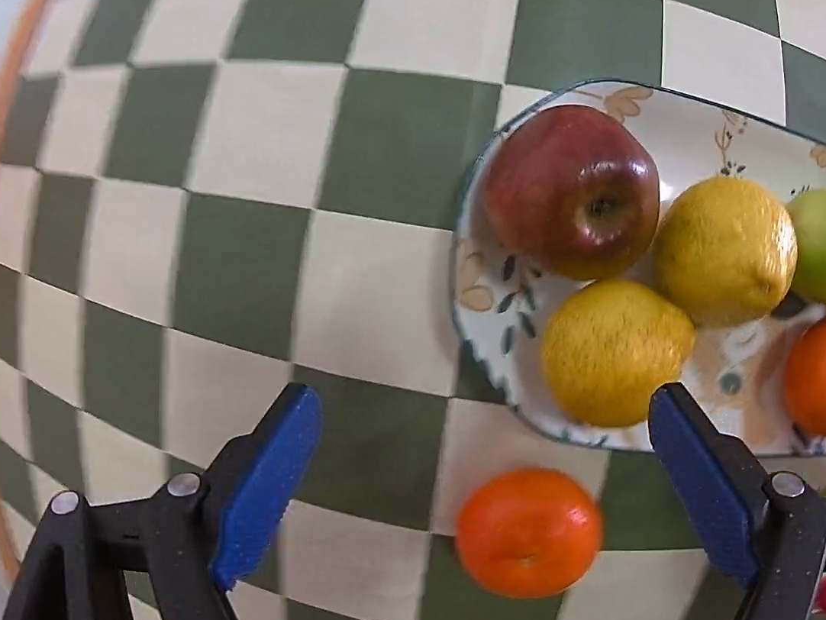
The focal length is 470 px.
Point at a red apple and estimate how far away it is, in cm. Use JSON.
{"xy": [570, 190], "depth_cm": 14.5}
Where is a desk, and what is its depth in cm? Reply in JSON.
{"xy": [341, 167], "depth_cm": 21.5}
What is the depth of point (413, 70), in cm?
21.7
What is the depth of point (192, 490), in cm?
6.8
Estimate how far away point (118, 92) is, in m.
0.217
